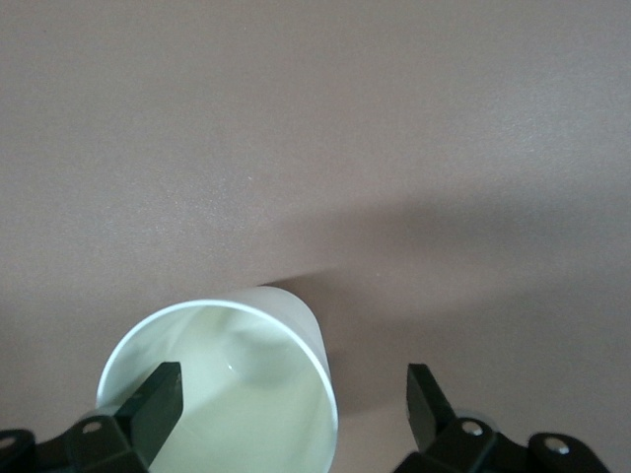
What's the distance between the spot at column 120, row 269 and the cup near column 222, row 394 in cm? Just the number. 8.6
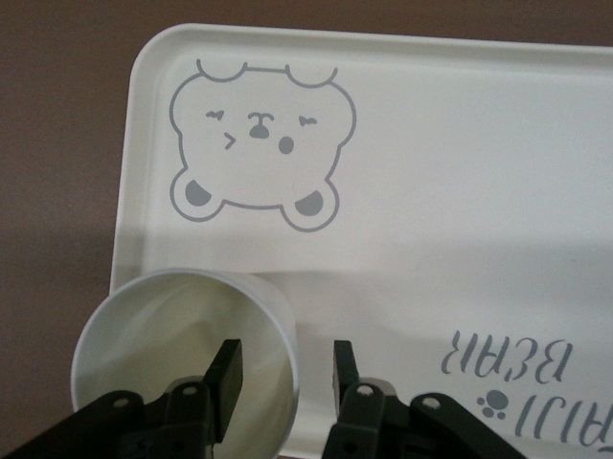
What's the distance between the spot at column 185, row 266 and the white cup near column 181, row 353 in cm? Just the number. 5.0
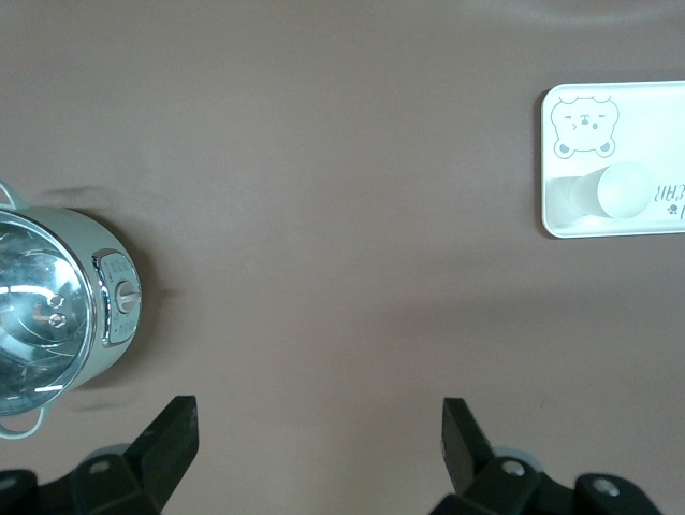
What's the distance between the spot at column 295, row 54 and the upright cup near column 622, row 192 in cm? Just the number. 47.5
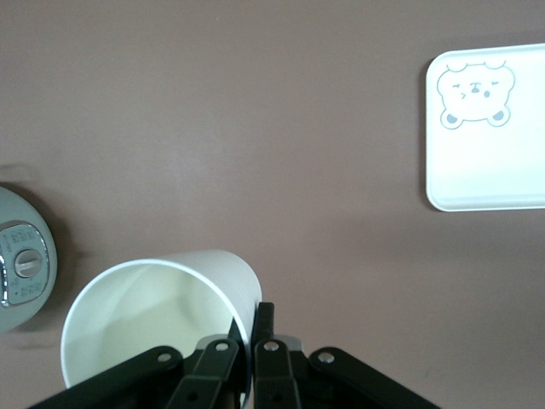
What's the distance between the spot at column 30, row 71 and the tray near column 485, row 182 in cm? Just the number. 72.3
